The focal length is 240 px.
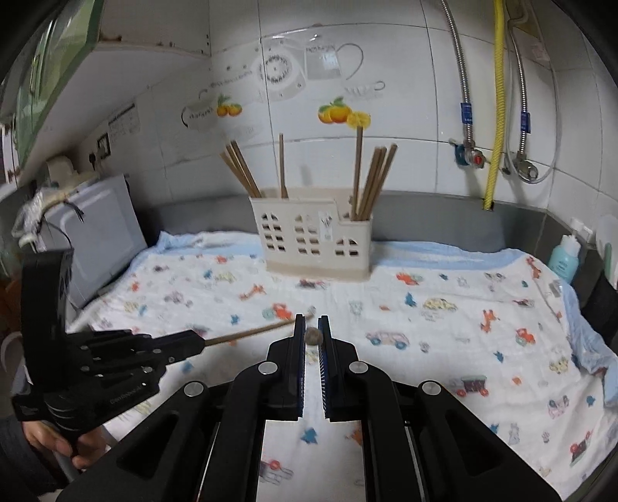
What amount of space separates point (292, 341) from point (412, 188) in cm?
43.9

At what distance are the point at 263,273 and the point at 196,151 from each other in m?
0.352

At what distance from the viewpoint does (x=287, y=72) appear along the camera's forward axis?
0.356m

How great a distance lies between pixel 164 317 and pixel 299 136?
427 millimetres

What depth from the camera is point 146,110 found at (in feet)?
1.431

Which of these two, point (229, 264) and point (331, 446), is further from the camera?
point (229, 264)

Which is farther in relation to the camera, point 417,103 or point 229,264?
point 229,264

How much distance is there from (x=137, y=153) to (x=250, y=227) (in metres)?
0.447

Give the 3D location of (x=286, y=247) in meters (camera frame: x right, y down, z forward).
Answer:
(-0.037, -0.026, 0.400)

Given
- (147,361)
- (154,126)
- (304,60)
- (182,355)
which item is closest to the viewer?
(147,361)

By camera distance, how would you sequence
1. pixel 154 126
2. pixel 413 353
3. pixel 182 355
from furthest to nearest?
1. pixel 154 126
2. pixel 413 353
3. pixel 182 355

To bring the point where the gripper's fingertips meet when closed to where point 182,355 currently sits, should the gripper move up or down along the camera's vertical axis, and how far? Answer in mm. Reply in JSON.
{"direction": "down", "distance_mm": 40}

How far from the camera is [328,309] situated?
343 millimetres

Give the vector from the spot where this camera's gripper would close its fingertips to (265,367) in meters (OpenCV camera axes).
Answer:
(-0.017, 0.002, -0.049)

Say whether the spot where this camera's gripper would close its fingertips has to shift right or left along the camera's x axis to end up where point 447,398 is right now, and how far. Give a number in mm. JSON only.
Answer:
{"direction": "right", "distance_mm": 45}

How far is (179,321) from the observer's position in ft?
1.130

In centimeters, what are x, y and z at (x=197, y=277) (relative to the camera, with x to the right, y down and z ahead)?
(-22.9, 3.0, 45.2)

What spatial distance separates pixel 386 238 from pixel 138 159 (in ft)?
2.376

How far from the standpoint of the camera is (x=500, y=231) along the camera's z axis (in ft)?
1.295

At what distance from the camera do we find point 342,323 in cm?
31.8

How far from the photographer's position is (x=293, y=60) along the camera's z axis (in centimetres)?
33.7

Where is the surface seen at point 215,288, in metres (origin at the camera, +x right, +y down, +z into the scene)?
(-0.172, 0.047, 0.415)

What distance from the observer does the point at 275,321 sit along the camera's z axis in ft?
1.093

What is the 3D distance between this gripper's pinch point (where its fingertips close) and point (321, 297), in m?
0.238

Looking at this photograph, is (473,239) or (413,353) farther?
(473,239)

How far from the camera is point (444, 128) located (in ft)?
1.141

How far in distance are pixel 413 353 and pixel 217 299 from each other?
0.319 m
